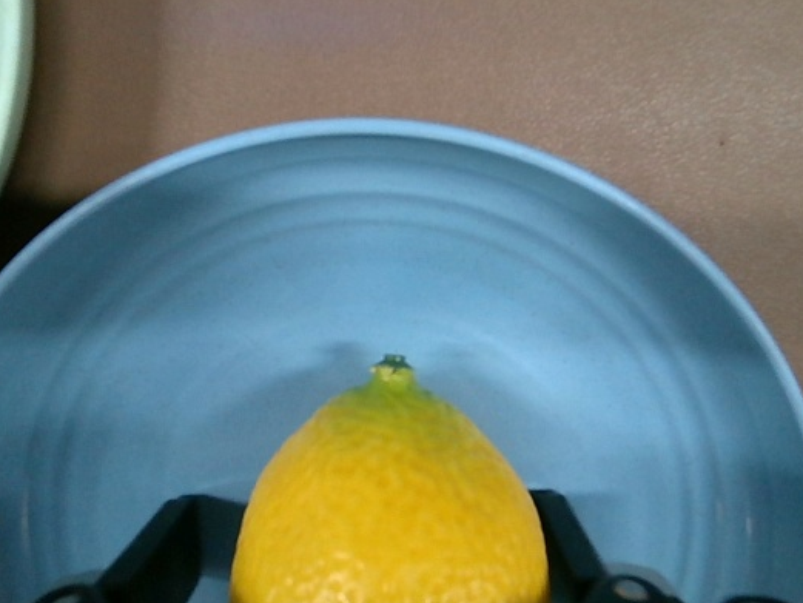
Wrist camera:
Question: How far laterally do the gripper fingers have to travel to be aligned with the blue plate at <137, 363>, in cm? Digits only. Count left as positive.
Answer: +4.9

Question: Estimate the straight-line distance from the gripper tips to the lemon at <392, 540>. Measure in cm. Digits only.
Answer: 7.7

